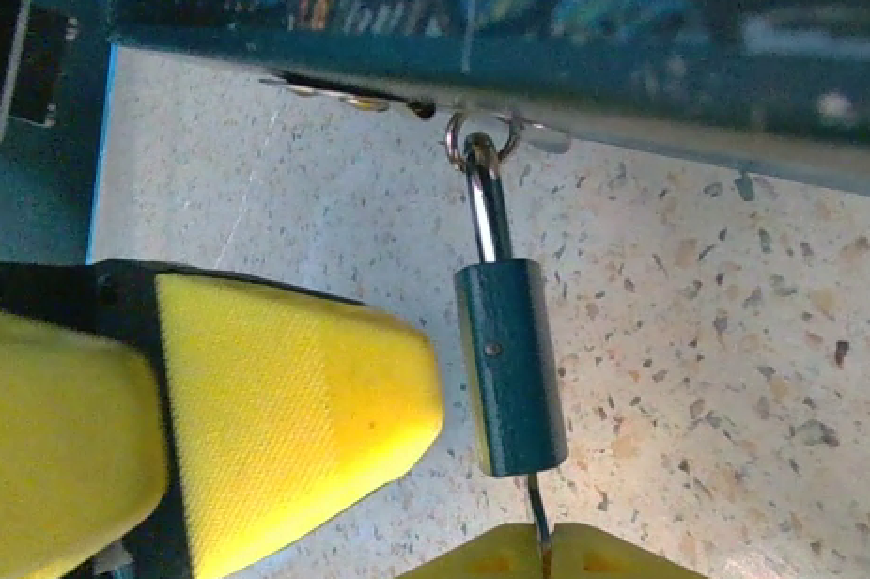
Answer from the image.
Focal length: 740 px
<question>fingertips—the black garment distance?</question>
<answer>I can't tell, because I don't see any black garment.</answer>
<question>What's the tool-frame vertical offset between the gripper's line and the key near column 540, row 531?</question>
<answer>Relative to where the jaws point in the wrist view, the key near column 540, row 531 is 0.3 inches up.</answer>
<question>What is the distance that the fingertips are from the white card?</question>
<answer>I can't spot any white card.</answer>
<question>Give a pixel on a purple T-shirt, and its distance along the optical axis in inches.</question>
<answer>The camera can't see the purple T-shirt from here.</answer>
